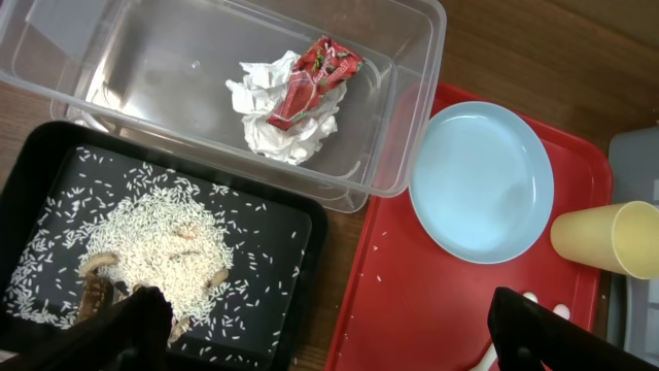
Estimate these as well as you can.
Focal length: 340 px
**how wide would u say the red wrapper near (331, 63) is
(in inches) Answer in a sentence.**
The estimated width of the red wrapper near (331, 63) is 1.6 inches.

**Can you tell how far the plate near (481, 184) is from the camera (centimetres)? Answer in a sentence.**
The distance from the camera to the plate near (481, 184) is 39.4 centimetres.

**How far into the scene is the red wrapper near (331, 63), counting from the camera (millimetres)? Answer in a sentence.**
The range from the camera to the red wrapper near (331, 63) is 354 millimetres.

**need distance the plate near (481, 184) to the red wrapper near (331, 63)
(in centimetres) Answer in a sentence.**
The straight-line distance between the plate near (481, 184) and the red wrapper near (331, 63) is 22.3 centimetres.

